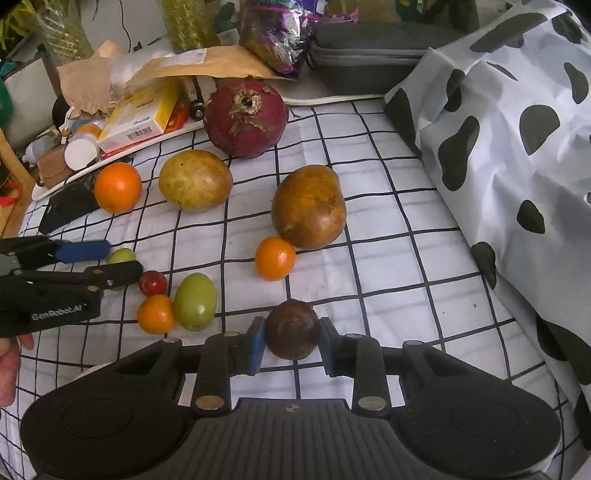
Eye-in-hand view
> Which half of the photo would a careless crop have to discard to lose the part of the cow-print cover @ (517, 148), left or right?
right
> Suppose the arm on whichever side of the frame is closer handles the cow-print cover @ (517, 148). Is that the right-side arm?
yes
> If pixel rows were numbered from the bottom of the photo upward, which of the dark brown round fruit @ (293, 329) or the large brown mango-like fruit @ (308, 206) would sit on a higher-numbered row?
the large brown mango-like fruit
